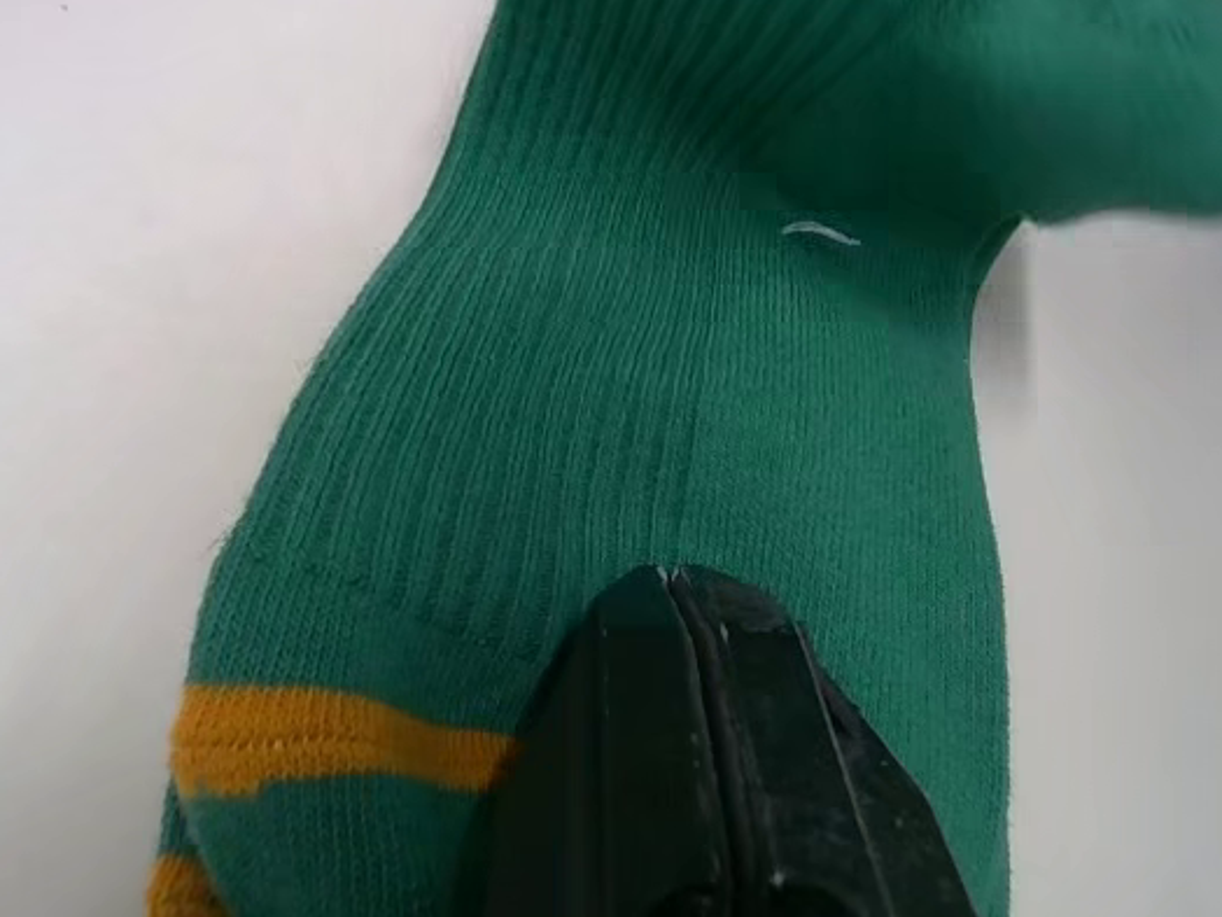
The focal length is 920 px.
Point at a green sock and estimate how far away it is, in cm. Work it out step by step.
Location: (661, 332)
Opposite edges: (313, 372), (1001, 621)
Size in pixels = √((1001 - 313)² + (621 - 372)²) = 732 px
True size ≈ 8.9 cm
Depth = focal length × true size / size in pixels = 920 × 8.9 / 732 = 11.2 cm
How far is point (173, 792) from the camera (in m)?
0.079
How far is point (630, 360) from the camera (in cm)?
10.5
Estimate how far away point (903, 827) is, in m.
0.062
